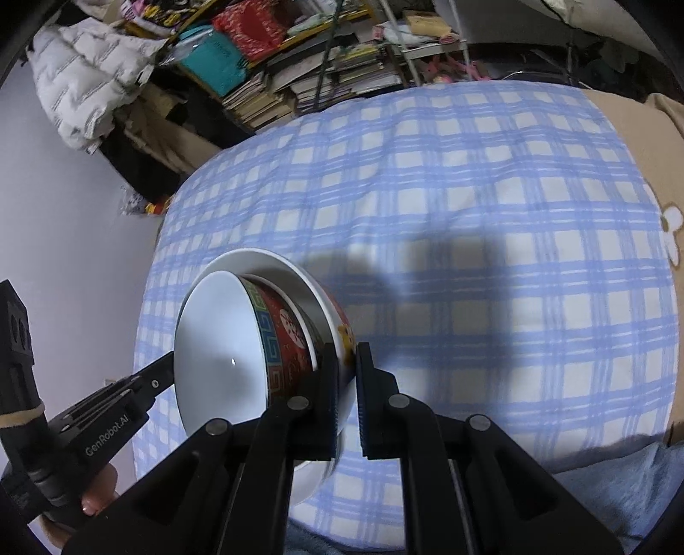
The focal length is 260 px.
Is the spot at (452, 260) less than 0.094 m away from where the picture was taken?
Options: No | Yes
No
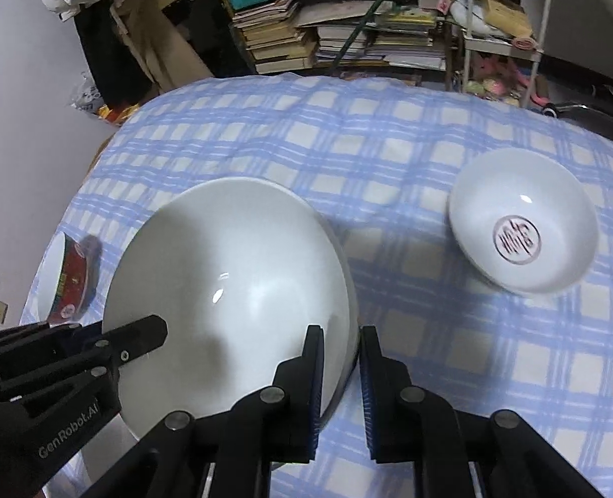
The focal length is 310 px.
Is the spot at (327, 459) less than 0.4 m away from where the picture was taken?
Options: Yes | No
Yes
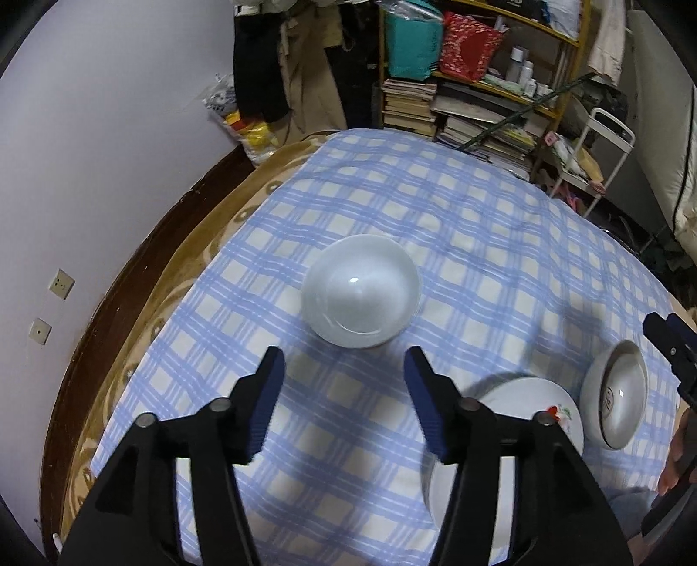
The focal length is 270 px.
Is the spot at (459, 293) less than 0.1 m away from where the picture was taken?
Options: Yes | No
No
